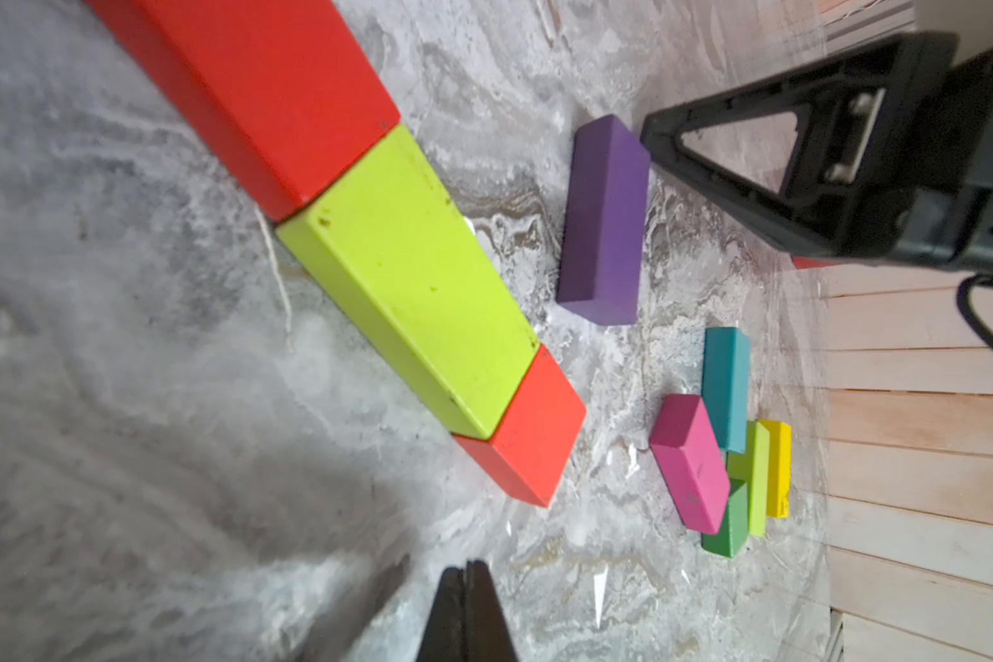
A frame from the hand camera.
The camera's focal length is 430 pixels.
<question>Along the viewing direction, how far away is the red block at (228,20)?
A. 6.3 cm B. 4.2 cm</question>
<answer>A.</answer>
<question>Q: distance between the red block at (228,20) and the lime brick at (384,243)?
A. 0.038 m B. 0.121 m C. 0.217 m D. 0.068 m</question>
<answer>A.</answer>
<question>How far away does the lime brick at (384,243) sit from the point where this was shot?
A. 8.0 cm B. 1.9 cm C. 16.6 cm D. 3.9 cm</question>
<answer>A.</answer>
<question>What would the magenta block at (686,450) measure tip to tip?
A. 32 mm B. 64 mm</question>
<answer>B.</answer>
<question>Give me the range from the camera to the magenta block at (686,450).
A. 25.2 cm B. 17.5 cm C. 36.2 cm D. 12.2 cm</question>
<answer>B.</answer>
